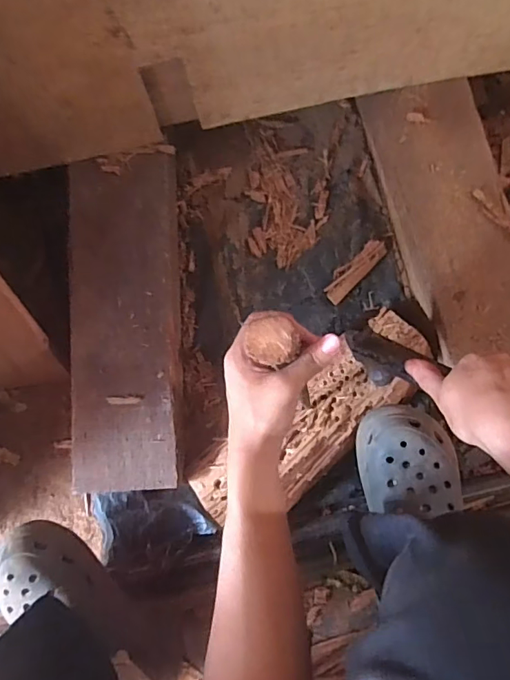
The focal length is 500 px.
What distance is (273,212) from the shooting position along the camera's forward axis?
637 mm

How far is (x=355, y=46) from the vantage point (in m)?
0.514

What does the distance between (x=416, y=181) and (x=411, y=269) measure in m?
0.102

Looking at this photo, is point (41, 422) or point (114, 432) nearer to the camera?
point (114, 432)

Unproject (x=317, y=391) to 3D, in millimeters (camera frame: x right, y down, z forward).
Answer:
(70, 58, 560)

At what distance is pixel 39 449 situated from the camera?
2.126ft

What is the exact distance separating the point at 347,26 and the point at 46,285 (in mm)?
464

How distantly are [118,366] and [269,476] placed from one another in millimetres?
253

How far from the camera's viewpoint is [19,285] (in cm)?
65.2

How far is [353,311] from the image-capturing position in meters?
0.624

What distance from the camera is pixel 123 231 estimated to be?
1.876 feet

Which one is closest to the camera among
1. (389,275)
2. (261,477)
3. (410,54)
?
(261,477)

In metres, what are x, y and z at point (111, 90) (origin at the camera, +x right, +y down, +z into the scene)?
(-0.143, -0.249, 0.499)

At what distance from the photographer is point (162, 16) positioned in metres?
0.429

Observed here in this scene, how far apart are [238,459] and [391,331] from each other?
0.276 m

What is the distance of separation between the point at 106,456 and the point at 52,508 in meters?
0.161

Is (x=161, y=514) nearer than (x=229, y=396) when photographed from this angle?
No

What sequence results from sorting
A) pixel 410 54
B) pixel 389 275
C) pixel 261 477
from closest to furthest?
pixel 261 477 → pixel 410 54 → pixel 389 275

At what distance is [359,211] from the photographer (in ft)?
2.085

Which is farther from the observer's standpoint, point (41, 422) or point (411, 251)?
point (41, 422)

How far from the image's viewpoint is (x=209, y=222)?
635mm

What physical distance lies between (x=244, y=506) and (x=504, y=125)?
597 millimetres

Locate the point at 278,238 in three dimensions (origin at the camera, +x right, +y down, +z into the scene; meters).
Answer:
(0.030, -0.128, 0.633)
